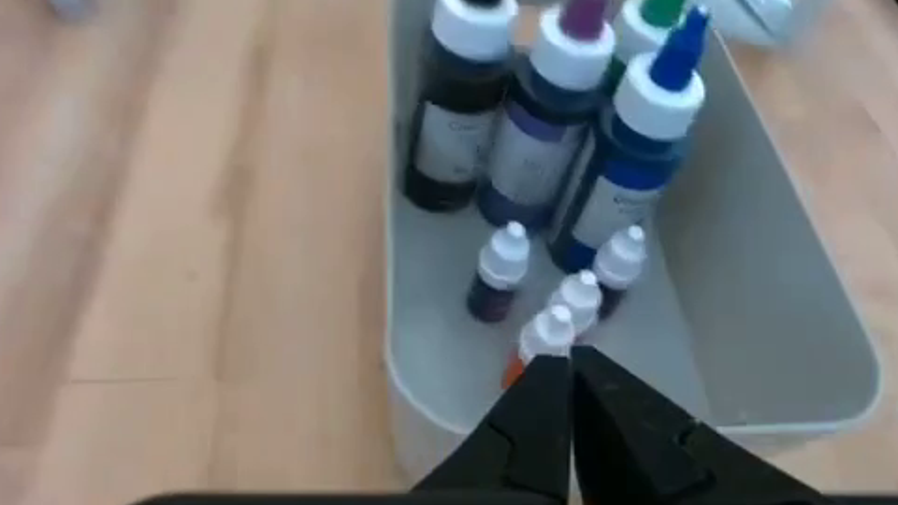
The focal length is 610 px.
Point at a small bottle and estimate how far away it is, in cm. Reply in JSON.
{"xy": [500, 274], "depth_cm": 22.5}
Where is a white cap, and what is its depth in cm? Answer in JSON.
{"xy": [472, 28], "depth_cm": 20.7}
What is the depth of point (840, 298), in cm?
18.4
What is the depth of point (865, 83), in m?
0.425
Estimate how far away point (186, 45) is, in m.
0.300
